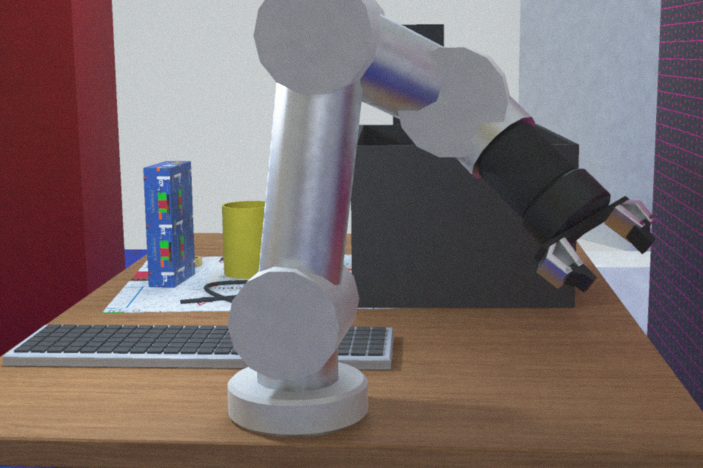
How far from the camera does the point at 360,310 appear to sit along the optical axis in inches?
54.25

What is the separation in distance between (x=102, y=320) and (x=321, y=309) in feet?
1.727

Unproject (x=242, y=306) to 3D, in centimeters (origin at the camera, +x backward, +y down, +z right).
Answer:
(-92.0, 6.5, -9.9)

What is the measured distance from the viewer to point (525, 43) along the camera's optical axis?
681.9cm

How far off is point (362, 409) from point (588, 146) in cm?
558.1

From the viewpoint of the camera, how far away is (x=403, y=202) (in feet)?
4.459

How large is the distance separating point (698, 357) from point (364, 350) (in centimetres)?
68.5

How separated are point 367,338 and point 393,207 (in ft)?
0.794

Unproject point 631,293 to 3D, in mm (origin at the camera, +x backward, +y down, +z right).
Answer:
(-3686, 215, 1010)

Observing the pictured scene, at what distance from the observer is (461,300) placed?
138.0cm

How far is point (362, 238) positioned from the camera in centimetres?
137.0

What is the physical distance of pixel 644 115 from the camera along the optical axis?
581.5 cm

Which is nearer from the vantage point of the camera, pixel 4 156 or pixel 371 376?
pixel 371 376

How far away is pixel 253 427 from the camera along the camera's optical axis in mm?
933

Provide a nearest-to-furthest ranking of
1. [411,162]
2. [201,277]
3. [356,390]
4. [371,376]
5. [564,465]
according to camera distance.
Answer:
[564,465]
[356,390]
[371,376]
[411,162]
[201,277]

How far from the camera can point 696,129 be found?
159.7cm

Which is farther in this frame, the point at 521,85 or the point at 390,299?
the point at 521,85

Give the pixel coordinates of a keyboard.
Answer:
[172, 347]

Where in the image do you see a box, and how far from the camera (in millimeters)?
(169, 223), 1499 millimeters
